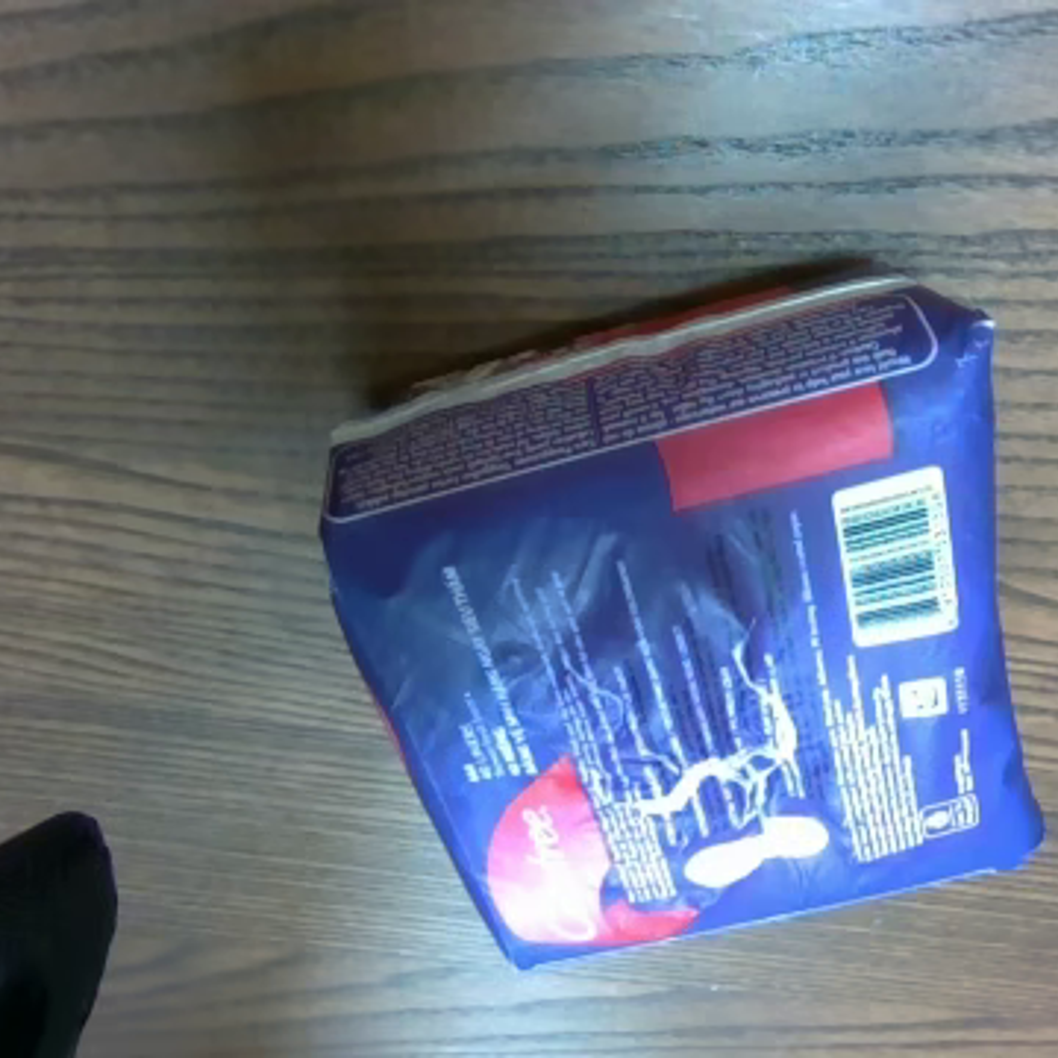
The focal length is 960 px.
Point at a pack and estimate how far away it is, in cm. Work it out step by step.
Position in the image: (656, 527)
Edge pixels: (373, 691), (994, 558)
Size in pixels = √((994 - 373)² + (691 - 558)²) = 635 px
Actual size ≈ 11.5 cm
Depth = focal length × actual size / size in pixels = 960 × 11.5 / 635 = 17.4 cm
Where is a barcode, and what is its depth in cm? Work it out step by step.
Position in the image: (891, 512)
Edge pixels: (841, 565), (952, 549)
Size in pixels = √((952 - 841)² + (565 - 549)²) = 112 px
Actual size ≈ 1.9 cm
Depth = focal length × actual size / size in pixels = 960 × 1.9 / 112 = 16.3 cm
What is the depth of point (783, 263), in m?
0.197
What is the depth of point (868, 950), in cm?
29.7
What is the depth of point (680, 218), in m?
0.193
